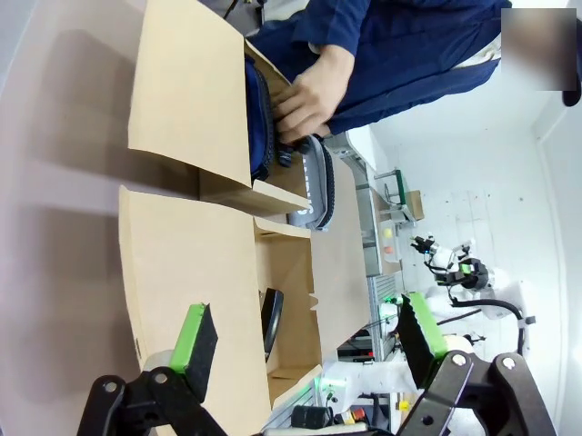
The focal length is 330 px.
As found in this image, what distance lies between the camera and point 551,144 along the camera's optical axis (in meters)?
2.739

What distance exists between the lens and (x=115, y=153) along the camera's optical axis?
311 mm

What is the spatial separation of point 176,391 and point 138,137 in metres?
0.217

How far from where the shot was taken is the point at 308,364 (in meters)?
0.523

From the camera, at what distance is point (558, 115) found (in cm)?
243.7

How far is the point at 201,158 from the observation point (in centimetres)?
31.5

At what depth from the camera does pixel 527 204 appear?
2955mm

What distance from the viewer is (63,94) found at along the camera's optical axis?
0.251m

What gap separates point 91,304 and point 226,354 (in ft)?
0.446

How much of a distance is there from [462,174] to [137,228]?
12.126ft

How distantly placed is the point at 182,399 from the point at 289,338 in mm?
490

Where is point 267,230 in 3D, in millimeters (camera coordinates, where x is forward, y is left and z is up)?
(428, 30, -10)

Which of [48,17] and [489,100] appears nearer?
[48,17]

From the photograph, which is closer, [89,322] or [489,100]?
[89,322]

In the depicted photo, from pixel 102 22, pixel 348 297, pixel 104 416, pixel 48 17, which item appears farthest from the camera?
pixel 348 297

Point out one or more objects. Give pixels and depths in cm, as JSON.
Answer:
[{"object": "navy pouch", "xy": [256, 119], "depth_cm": 48.5}]

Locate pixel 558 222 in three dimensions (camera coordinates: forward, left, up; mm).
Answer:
(2749, -2913, 8)

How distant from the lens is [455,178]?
3314mm
